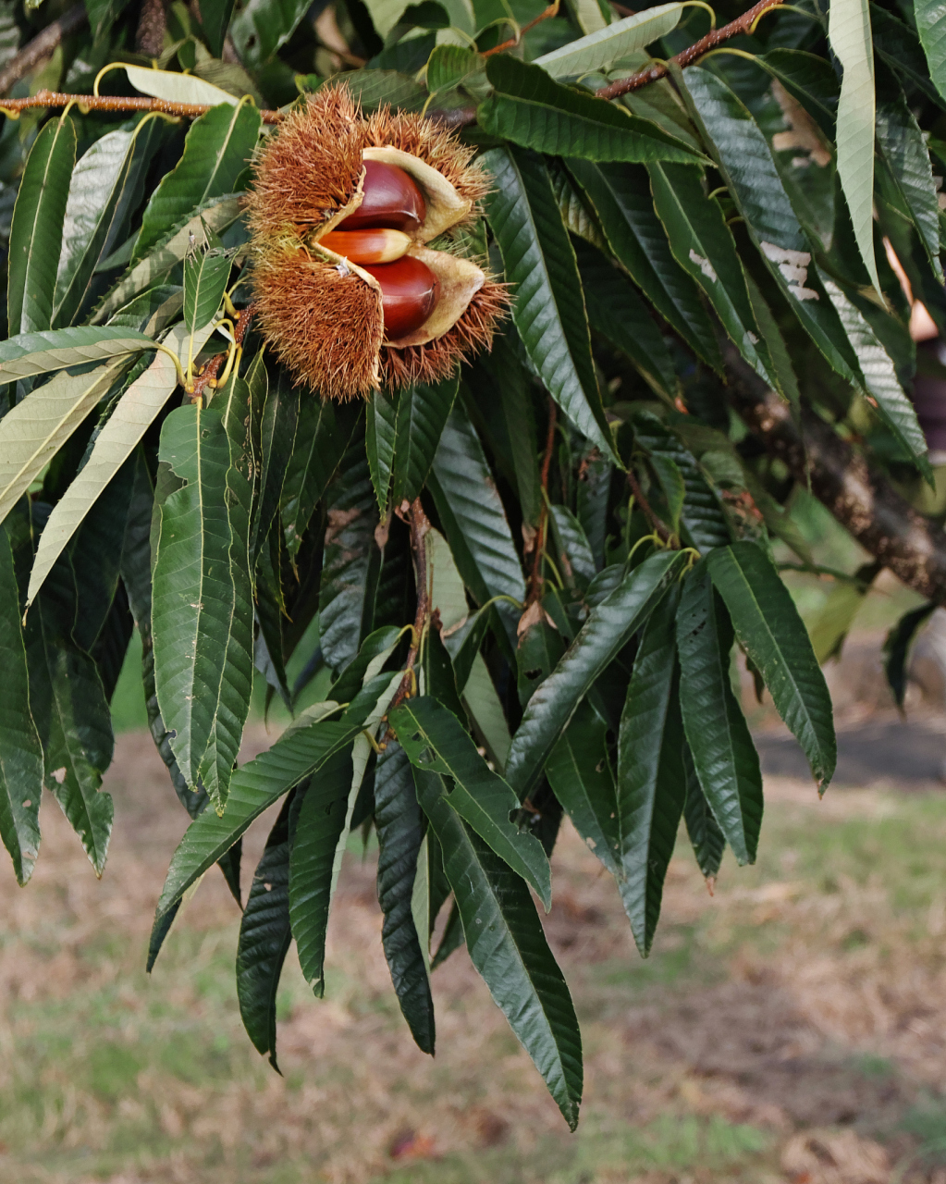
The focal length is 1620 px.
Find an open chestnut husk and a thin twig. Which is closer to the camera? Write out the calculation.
Open chestnut husk: at (368, 249), depth ~ 46.5 cm
Thin twig: at (421, 585), depth ~ 53.8 cm
Comparison: 46.5 < 53.8
Closer to the camera: open chestnut husk
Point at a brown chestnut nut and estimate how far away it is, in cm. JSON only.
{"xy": [367, 244], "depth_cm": 46.5}
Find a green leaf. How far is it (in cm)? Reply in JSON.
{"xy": [205, 597], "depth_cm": 43.5}
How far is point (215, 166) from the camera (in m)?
0.502
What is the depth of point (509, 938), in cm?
47.8
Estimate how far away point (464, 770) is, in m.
0.473
